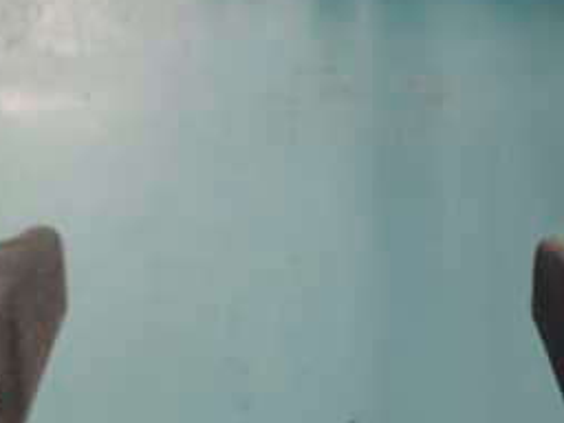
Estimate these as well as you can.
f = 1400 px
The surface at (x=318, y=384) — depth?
0.34 meters
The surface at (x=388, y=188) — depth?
0.38 meters
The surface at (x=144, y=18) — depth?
0.42 meters
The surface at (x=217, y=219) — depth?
0.37 meters
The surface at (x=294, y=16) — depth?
0.43 meters
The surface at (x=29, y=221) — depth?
0.37 meters
